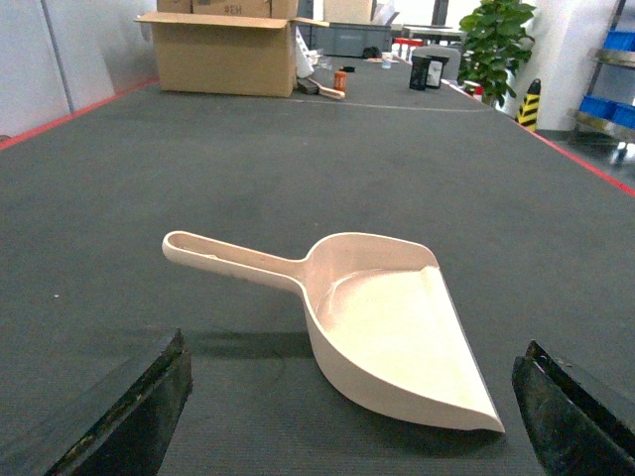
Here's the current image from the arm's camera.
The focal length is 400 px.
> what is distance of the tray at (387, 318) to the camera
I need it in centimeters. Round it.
42 cm
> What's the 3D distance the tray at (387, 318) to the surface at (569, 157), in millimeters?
820 mm
